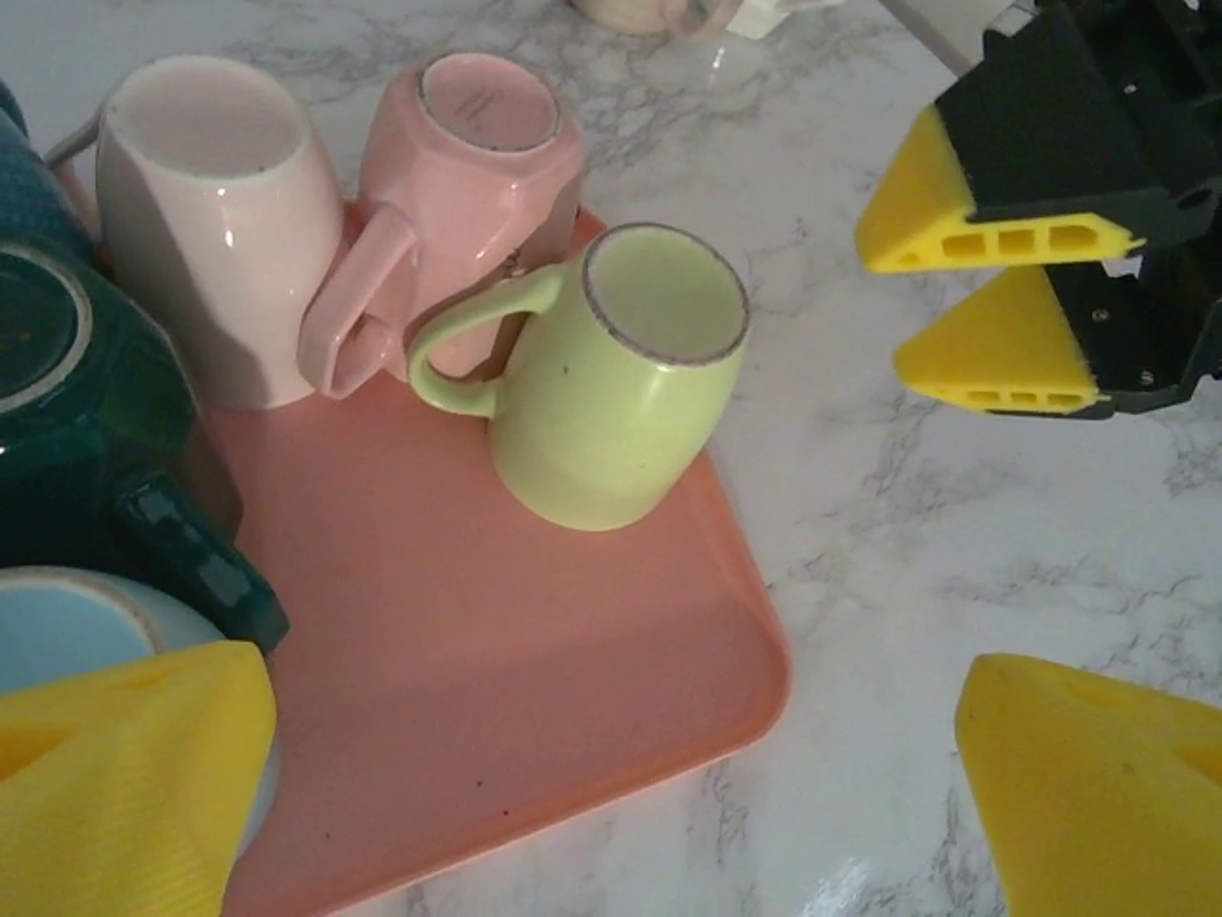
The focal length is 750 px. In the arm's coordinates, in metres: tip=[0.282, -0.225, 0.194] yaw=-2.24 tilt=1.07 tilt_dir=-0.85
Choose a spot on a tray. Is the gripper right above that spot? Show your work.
Tray: pixel (489, 669)
Where the gripper would land: (446, 805)
Offset right in the picture ~ 0.009 m
Offset up in the picture ~ 0.044 m
Picture right, in the arm's axes = (cos(yaw), sin(yaw)) = (cos(-2.24), sin(-2.24)) = (-0.620, -0.784)
Picture up, in the arm's axes = (-sin(yaw), cos(yaw)) = (0.784, -0.620)
Move = offset right * picture right + offset up * picture up = 0.009 * (-0.620, -0.784) + 0.044 * (0.784, -0.620) = (0.029, -0.034) m
New position = tip + move = (0.282, -0.225) + (0.029, -0.034) = (0.311, -0.259) m
Length of the move = sqrt(0.029**2 + (-0.034)**2) = 0.045 m
Lined up (within 0.02 m)? 0.045 >= 0.02, so no
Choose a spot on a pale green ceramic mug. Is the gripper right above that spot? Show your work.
Pale green ceramic mug: pixel (608, 400)
Where the gripper would land: (446, 805)
Offset right in the picture ~ 0.025 m
Offset up in the picture ~ 0.107 m
Picture right, in the arm's axes = (cos(yaw), sin(yaw)) = (cos(-2.24), sin(-2.24)) = (-0.620, -0.784)
Picture up, in the arm's axes = (-sin(yaw), cos(yaw)) = (0.784, -0.620)
Move = offset right * picture right + offset up * picture up = 0.025 * (-0.620, -0.784) + 0.107 * (0.784, -0.620) = (0.068, -0.086) m
New position = tip + move = (0.282, -0.225) + (0.068, -0.086) = (0.350, -0.311) m
Length of the move = sqrt(0.068**2 + (-0.086)**2) = 0.110 m
Lined up (within 0.02 m)? 0.110 >= 0.02, so no
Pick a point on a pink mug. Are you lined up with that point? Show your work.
Pink mug: pixel (472, 163)
Where the gripper would land: (446, 805)
Offset right in the picture ~ -0.027 m (measured in the arm's xy plane; from this camera angle, the point appears right of the landing spot)
Offset up in the picture ~ 0.168 m
Picture right, in the arm's axes = (cos(yaw), sin(yaw)) = (cos(-2.24), sin(-2.24)) = (-0.620, -0.784)
Picture up, in the arm's axes = (-sin(yaw), cos(yaw)) = (0.784, -0.620)
Move = offset right * picture right + offset up * picture up = -0.027 * (-0.620, -0.784) + 0.168 * (0.784, -0.620) = (0.148, -0.083) m
New position = tip + move = (0.282, -0.225) + (0.148, -0.083) = (0.430, -0.308) m
Length of the move = sqrt(0.148**2 + (-0.083)**2) = 0.170 m
Lined up (within 0.02 m)? 0.170 >= 0.02, so no
